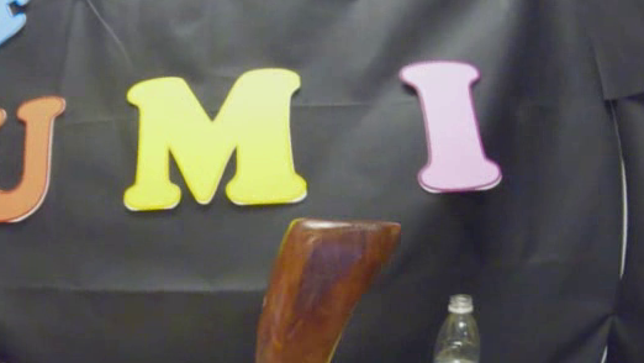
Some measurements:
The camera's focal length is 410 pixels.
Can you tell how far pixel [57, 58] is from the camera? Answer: 27 inches
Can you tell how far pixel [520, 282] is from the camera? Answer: 28 inches
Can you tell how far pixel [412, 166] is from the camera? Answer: 28 inches
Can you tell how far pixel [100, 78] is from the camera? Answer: 28 inches
